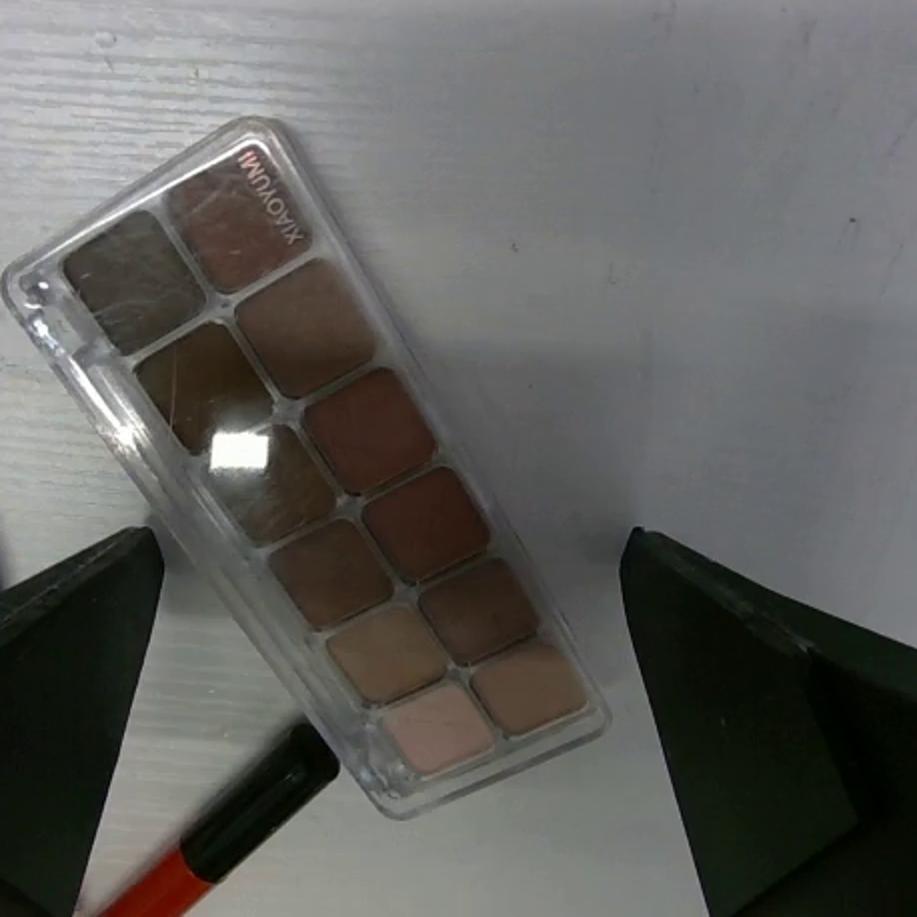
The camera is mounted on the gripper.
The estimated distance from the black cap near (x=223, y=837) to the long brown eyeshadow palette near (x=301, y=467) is 8 centimetres.
